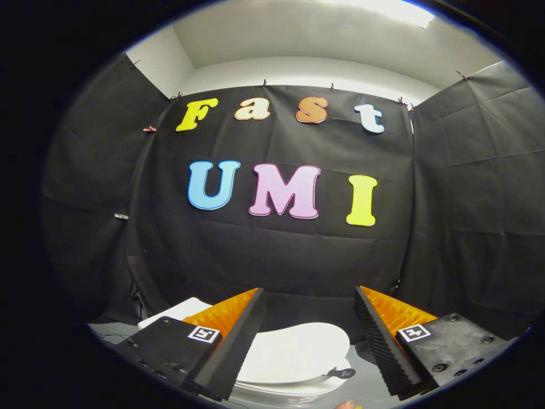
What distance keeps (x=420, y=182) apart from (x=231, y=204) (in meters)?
1.13

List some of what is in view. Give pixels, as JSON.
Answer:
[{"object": "white tank", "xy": [174, 311]}, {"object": "person", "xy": [346, 404]}, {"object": "grey floor", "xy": [367, 386]}]

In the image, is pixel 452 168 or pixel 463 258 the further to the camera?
pixel 452 168

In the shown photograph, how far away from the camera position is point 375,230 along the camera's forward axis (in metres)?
0.87

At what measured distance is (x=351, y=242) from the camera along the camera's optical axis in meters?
0.88

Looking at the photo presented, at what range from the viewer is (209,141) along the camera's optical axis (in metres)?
1.05

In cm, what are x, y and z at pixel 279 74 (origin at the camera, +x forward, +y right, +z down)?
(110.8, -3.2, -119.4)

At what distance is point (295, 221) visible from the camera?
0.93 meters

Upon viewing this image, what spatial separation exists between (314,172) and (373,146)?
16.99 inches

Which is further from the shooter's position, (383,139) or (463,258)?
(383,139)

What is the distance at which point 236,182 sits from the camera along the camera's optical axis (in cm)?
99.0

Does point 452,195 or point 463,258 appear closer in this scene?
point 463,258

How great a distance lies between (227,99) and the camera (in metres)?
1.09

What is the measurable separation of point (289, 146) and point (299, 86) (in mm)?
610

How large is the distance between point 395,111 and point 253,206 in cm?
125.8

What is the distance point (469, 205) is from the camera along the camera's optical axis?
47.5 centimetres

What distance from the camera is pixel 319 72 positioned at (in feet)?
3.53

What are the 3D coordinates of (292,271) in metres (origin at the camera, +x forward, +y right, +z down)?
(0.906, 0.090, 0.404)
